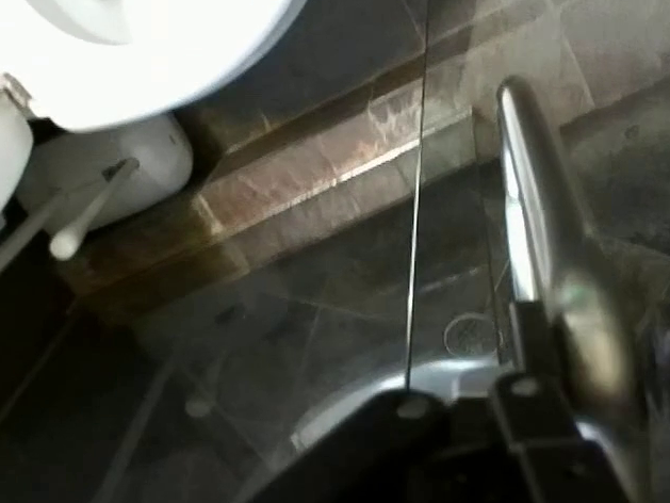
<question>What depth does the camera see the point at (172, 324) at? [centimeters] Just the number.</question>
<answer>143.4</answer>
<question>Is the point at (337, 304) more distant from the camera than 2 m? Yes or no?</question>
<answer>No.</answer>
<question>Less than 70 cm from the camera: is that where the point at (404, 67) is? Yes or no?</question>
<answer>No.</answer>
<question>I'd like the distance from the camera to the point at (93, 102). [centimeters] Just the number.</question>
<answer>103.7</answer>
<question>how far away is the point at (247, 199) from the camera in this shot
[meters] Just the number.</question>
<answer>1.291</answer>
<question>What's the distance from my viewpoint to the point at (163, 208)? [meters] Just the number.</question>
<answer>1.351</answer>
